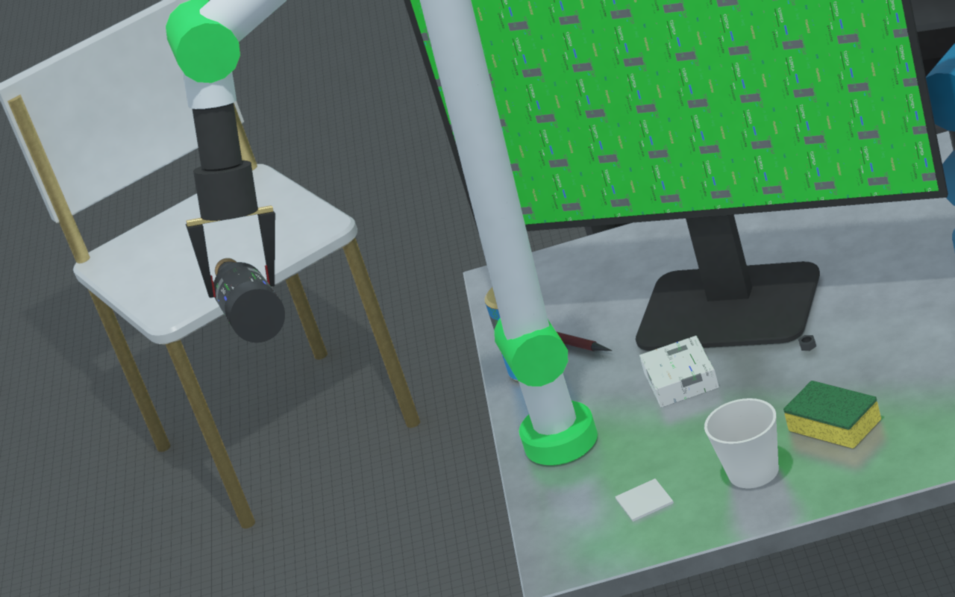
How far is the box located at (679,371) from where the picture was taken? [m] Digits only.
2.84
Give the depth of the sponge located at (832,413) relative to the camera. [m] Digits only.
2.68
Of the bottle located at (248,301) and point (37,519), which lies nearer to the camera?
bottle located at (248,301)
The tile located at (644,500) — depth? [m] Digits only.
2.69
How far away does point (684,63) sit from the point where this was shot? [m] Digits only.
2.78
